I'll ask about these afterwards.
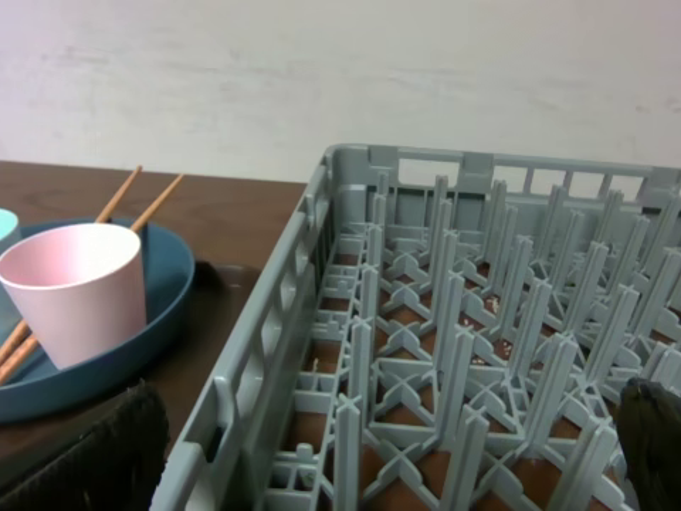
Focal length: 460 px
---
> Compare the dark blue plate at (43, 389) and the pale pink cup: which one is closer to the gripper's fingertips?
the dark blue plate
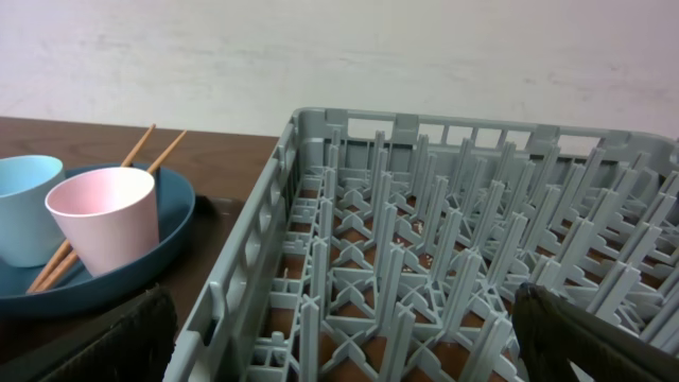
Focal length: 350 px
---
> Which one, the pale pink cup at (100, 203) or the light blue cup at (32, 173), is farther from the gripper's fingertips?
the light blue cup
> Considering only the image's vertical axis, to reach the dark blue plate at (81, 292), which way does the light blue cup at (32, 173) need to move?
down
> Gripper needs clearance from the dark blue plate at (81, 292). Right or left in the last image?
right
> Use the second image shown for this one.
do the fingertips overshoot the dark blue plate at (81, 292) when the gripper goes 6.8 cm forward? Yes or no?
no
